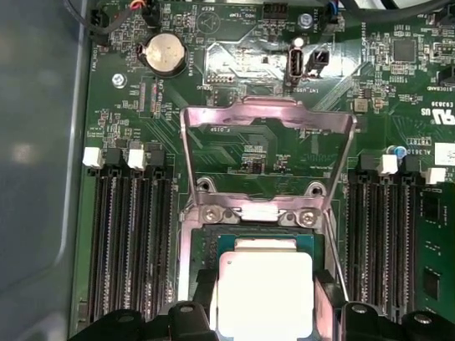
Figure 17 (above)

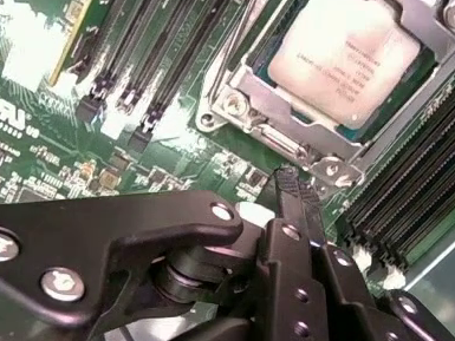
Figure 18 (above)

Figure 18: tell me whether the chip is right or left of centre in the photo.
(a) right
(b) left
a
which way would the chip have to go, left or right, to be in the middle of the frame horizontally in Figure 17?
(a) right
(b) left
b
